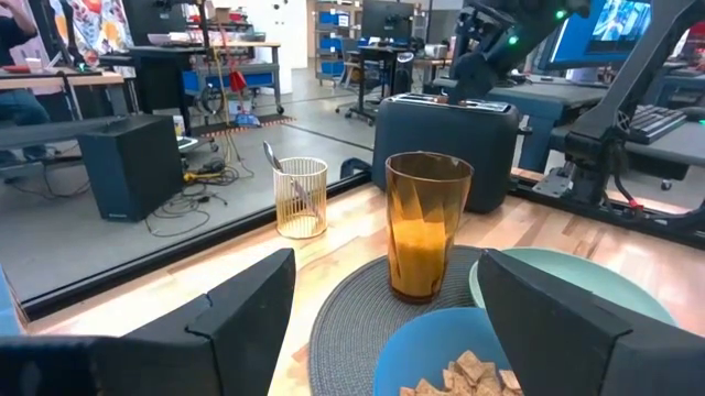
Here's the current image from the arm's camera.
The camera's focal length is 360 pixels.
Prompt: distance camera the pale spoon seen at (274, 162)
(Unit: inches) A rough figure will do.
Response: Somewhere near 20 in.

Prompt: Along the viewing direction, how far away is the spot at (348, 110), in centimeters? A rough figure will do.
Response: The spot at (348, 110) sits about 530 cm away.

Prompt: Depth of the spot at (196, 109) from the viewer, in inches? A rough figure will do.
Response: Approximately 148 in.

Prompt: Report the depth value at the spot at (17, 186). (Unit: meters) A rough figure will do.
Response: Roughly 2.67 m.

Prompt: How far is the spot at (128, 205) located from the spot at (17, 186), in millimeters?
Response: About 1235 mm, straight-line.

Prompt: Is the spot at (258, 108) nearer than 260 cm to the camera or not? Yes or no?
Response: No.

